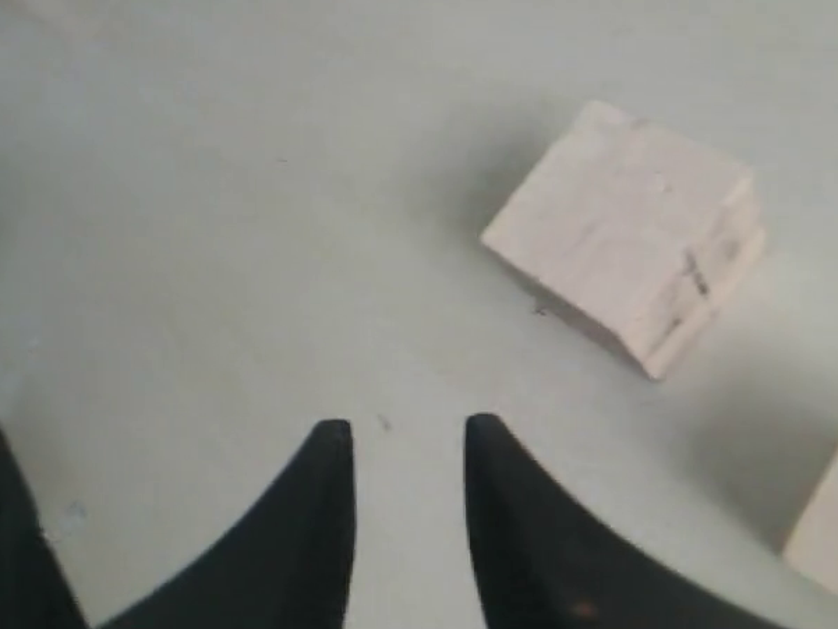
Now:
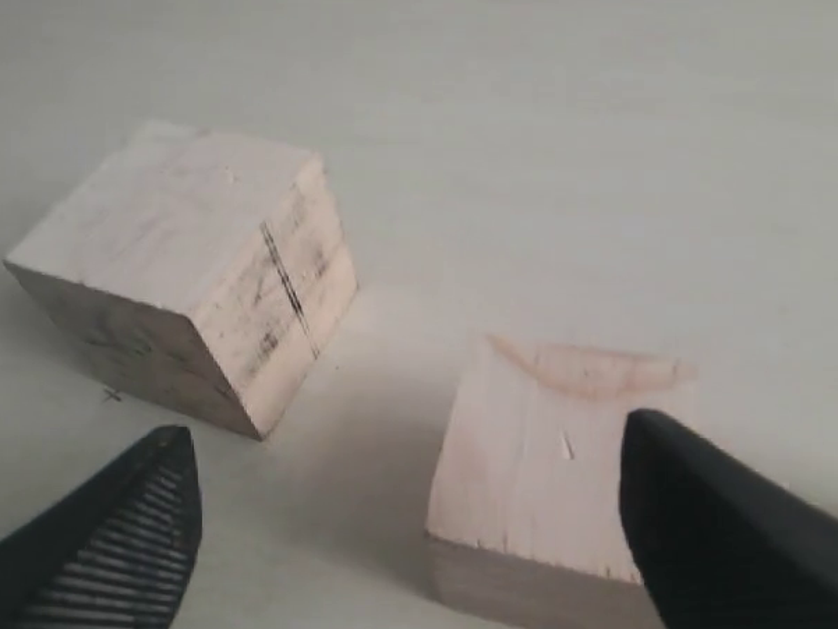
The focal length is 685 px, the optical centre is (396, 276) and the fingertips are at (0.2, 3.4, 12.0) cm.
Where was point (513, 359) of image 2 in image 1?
out of view
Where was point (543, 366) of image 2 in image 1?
out of view
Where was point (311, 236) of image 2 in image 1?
[729, 235]
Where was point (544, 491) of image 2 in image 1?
out of view
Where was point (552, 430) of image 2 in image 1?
out of view
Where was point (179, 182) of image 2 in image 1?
[616, 183]
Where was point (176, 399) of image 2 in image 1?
[589, 331]
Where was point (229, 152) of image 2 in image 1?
[664, 155]
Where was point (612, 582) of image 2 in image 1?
out of view
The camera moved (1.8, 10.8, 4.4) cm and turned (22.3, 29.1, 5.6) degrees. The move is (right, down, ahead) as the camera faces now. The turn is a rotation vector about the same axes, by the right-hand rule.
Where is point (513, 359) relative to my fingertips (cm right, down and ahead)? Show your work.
Match in image 1: out of view, so can't triangulate
Estimated depth ≈ 18.9 cm
Right of the camera = (x - centre x) × depth / focal length = (513 - 396) × 18.9 / 685 = 3.2 cm
Down from the camera = (y - centre y) × depth / focal length = (359 - 276) × 18.9 / 685 = 2.3 cm
From the fingertips = (right, down, depth) - fingertips = (3.2, 2.3, 18.9) - (0.2, 3.4, 12.0) = (3.0, -1.1, 6.9) cm
Between the fingers? no
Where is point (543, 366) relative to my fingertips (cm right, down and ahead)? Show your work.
Match in image 1: out of view, so can't triangulate
Estimated depth ≈ 18.6 cm
Right of the camera = (x - centre x) × depth / focal length = (543 - 396) × 18.6 / 685 = 4.0 cm
Down from the camera = (y - centre y) × depth / focal length = (366 - 276) × 18.6 / 685 = 2.4 cm
From the fingertips = (right, down, depth) - fingertips = (4.0, 2.4, 18.6) - (0.2, 3.4, 12.0) = (3.8, -1.0, 6.6) cm
Between the fingers? no
